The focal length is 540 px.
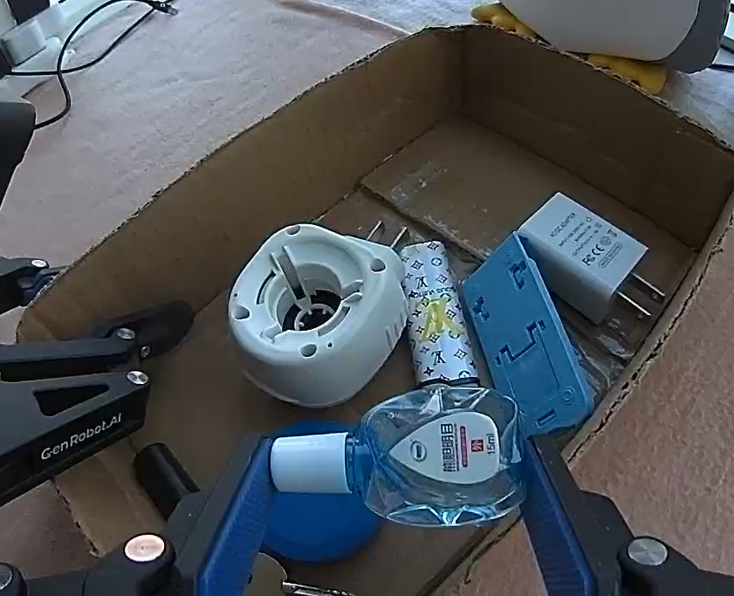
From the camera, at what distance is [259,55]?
36.3cm

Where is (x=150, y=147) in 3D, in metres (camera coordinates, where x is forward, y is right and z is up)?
(0.319, -0.140, 0.097)

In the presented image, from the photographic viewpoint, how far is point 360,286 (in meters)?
0.174

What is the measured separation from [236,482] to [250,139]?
0.516 feet

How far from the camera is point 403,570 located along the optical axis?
168mm

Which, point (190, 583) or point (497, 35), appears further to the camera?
point (497, 35)

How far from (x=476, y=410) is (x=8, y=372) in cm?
13.8

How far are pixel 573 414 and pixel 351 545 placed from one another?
0.084m

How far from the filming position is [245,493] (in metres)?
0.096

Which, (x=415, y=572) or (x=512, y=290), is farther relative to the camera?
(x=512, y=290)

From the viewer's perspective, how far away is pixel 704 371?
0.196 meters

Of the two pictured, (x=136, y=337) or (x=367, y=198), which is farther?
(x=367, y=198)

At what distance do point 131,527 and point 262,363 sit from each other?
71 millimetres

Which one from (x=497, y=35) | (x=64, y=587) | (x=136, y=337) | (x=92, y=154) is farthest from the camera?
(x=92, y=154)

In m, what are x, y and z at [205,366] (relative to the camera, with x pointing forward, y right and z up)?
(0.222, -0.069, -0.029)

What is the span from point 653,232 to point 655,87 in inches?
5.45

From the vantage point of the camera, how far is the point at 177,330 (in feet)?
0.728

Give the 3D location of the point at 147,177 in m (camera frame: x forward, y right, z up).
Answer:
(0.303, -0.134, 0.073)

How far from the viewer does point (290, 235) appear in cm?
18.7

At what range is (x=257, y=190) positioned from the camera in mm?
230

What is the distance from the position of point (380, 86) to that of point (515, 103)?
0.238 ft

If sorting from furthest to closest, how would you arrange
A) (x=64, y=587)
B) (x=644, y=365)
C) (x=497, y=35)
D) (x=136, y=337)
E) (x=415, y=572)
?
(x=497, y=35)
(x=136, y=337)
(x=415, y=572)
(x=644, y=365)
(x=64, y=587)

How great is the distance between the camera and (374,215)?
25.7 cm
